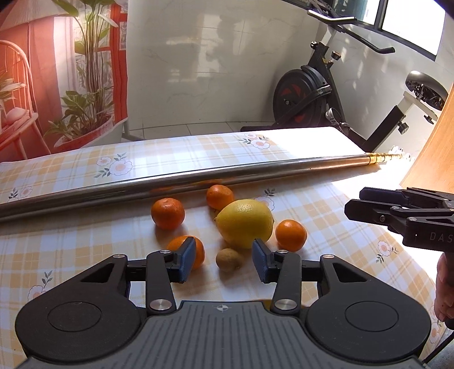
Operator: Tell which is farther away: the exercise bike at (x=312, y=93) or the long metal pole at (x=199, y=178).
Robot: The exercise bike.
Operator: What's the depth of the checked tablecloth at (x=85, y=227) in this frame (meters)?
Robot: 0.221m.
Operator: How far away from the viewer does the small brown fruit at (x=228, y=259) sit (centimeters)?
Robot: 20.6cm.
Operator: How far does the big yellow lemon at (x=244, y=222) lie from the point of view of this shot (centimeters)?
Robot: 21.3cm.
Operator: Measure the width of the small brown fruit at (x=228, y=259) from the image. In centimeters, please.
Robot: 2.6cm.
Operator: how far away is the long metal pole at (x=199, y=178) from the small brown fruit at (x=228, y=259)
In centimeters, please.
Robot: 11.9cm.
